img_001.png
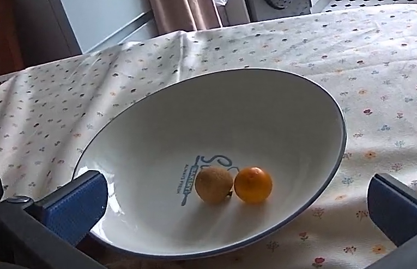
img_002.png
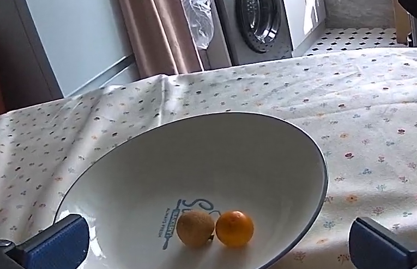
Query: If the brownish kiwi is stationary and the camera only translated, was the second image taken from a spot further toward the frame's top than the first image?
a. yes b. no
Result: a
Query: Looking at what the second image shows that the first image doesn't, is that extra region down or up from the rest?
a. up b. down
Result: a
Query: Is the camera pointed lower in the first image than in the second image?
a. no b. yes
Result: b
